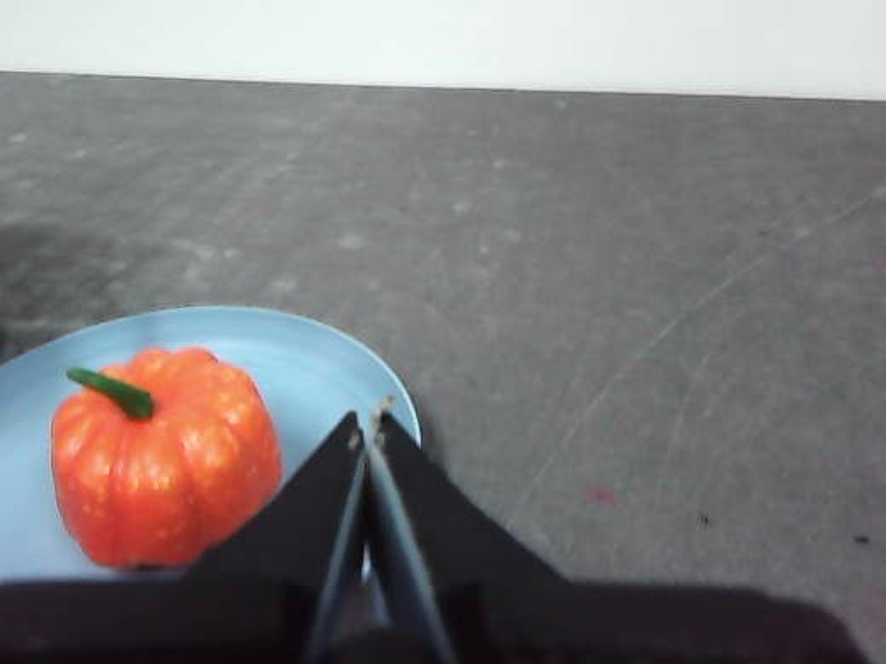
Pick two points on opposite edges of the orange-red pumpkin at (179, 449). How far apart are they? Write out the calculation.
Real span ≈ 7.5 cm
Opposite edges: (58, 507), (266, 409)
Apparent span = √((266 − 58)² + (507 − 409)²) = 230 px
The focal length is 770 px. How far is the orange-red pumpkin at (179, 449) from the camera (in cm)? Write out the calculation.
Depth = focal length × real span / apparent span = 770 × 7.5 / 230 = 25.1 cm
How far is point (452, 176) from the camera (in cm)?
57.0
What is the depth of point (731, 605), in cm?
5.7
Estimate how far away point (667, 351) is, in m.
0.37
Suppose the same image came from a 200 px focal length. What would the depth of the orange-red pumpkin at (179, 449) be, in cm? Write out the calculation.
Depth = focal length × real span / apparent span = 200 × 7.5 / 230 = 6.5 cm
